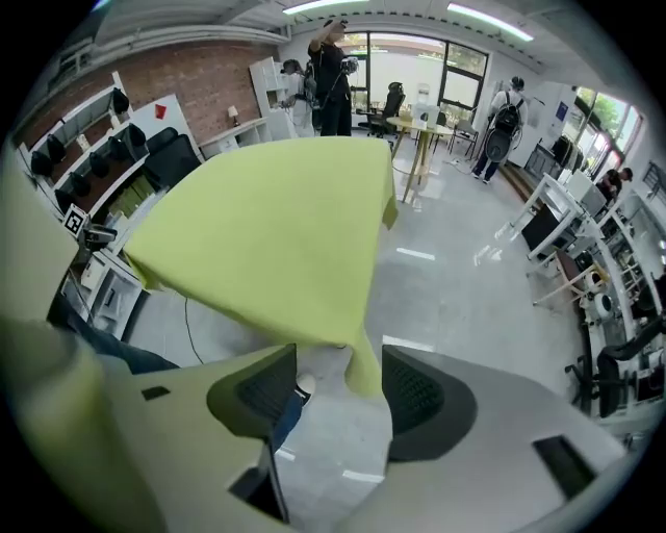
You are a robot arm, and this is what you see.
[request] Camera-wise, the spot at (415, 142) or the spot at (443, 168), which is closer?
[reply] The spot at (443, 168)
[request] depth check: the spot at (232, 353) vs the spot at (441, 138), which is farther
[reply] The spot at (441, 138)
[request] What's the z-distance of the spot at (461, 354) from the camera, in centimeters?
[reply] 94 centimetres
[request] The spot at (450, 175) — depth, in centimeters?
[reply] 239 centimetres
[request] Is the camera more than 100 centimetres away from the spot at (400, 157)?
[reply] Yes
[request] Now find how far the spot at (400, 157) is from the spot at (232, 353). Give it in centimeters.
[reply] 410 centimetres
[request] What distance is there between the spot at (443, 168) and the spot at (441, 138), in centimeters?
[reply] 248 centimetres
